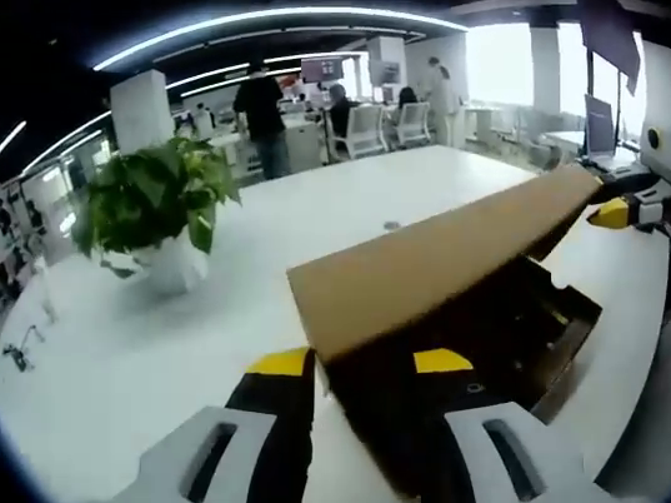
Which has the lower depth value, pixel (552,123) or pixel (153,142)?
pixel (552,123)
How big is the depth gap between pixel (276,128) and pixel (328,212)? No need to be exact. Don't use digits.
one hundred eighty-five centimetres
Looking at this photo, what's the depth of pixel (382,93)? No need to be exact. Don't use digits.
three hundred thirty-six centimetres
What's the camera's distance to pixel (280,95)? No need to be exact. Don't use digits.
two hundred forty centimetres
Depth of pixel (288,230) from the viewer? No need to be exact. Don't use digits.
sixty-four centimetres
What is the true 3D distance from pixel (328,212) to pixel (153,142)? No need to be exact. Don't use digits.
five hundred nine centimetres
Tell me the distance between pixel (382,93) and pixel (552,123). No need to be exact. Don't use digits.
two hundred ninety-four centimetres
